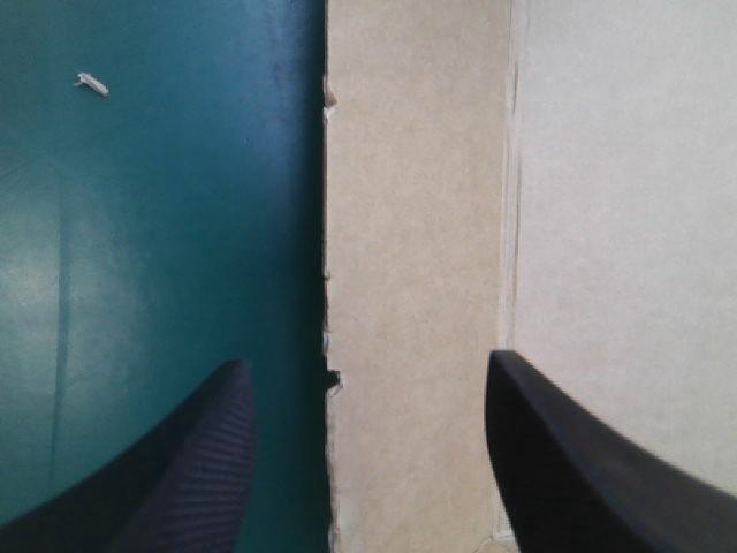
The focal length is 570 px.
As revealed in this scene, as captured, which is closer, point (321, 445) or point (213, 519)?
point (213, 519)

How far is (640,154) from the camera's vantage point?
25.1 centimetres

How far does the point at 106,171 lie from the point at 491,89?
0.156m

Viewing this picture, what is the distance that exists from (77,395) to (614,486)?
212 millimetres

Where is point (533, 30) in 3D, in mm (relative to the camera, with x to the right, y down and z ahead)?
(70, -90, 238)

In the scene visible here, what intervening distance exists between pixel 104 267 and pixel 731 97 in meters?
0.276

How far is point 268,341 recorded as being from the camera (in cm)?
23.5

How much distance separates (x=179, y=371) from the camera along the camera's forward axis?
9.07 inches

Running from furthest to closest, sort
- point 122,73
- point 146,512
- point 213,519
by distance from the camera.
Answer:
1. point 122,73
2. point 213,519
3. point 146,512

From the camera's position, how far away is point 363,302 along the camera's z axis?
0.184m

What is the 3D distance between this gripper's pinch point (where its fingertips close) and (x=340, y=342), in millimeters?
58

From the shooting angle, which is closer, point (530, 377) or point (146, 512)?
point (146, 512)

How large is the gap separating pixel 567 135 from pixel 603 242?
50 mm

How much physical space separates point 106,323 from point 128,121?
7.8 centimetres

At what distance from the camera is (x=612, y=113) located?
247 mm

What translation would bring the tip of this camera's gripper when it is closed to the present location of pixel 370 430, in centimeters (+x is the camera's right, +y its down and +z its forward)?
(0.1, 2.9, 6.8)

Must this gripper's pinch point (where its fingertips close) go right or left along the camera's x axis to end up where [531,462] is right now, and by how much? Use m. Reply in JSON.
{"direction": "right", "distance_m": 0.025}

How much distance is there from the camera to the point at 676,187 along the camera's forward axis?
0.256 meters

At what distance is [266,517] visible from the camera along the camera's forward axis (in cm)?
24.3

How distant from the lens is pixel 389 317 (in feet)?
0.640

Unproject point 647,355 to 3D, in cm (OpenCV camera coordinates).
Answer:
(13.0, 4.9, 26.3)

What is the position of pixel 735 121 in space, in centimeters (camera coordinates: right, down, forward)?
(16.6, -5.7, 25.7)

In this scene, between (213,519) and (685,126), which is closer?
(213,519)

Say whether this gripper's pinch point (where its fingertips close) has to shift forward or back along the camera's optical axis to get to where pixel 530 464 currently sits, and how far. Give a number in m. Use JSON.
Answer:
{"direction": "back", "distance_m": 0.027}

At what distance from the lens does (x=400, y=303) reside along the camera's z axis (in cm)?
20.0

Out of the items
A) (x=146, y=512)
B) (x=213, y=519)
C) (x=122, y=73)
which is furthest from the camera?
(x=122, y=73)

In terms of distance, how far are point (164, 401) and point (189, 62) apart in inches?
5.27
